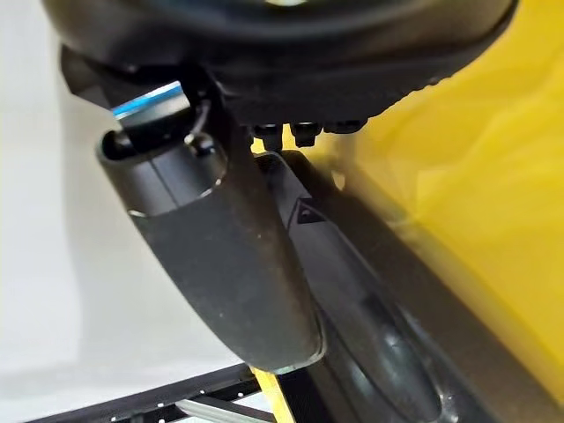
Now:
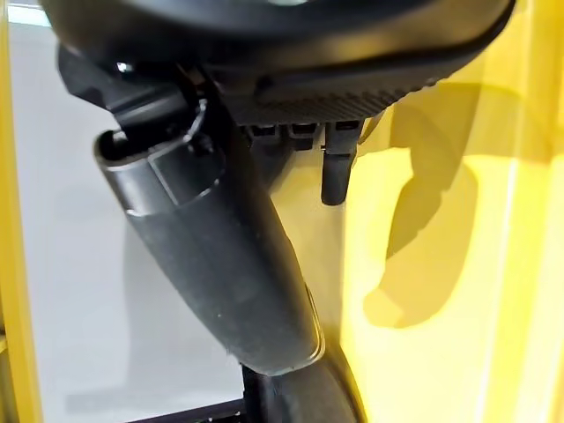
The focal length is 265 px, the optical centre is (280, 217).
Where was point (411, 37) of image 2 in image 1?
on the gripper
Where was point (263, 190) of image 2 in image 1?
on the gripper
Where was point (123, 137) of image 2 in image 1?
on the gripper
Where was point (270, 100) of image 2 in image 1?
on the gripper
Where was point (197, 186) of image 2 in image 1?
on the gripper
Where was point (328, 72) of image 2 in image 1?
on the gripper
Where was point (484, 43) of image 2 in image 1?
on the gripper
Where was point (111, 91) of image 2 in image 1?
on the gripper
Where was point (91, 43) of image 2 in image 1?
on the gripper
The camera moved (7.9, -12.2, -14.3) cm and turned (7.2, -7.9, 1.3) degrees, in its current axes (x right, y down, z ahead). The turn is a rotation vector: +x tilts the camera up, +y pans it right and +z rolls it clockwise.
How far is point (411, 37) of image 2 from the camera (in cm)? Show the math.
Same point in image 1: it moves with the camera, so can't triangulate
Depth by eye ≈ 4.0 cm
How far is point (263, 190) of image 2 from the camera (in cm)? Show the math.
Same point in image 1: it moves with the camera, so can't triangulate
Depth by eye ≈ 6.2 cm
